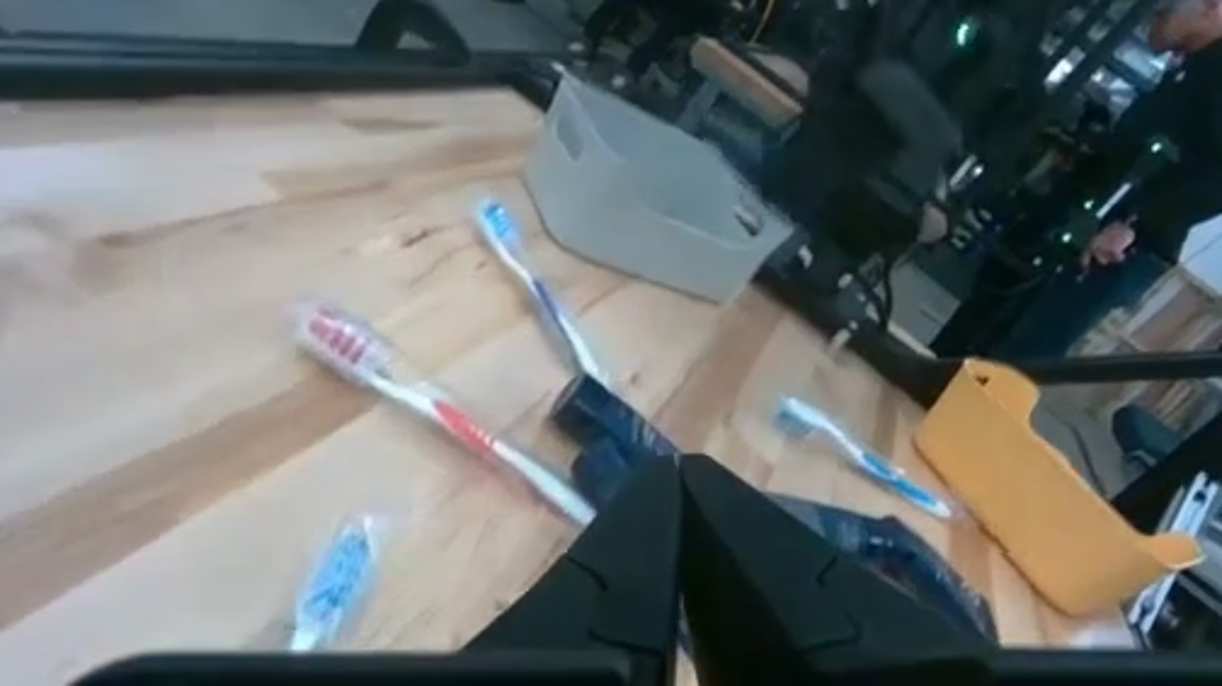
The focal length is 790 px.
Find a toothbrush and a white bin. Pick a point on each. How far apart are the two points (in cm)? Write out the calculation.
Toothbrush: at (803, 418), depth ≈ 55.2 cm
White bin: at (614, 168), depth ≈ 54.4 cm
Difference across the image ≈ 21.8 cm
Depth difference = 55.2 - 54.4 = 0.8 cm
Distance = √(difference across the image² + depth difference²) = √(21.8² + 0.8²) = 21.8 cm
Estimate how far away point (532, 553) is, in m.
0.334
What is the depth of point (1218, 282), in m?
4.491
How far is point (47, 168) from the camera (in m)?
0.347
